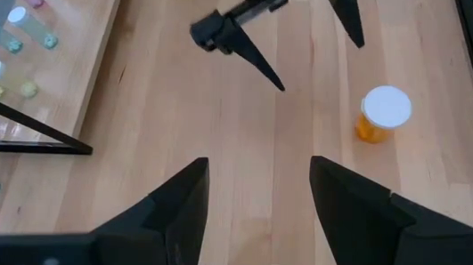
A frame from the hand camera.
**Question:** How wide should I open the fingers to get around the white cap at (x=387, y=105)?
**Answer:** Probably around 44 millimetres.

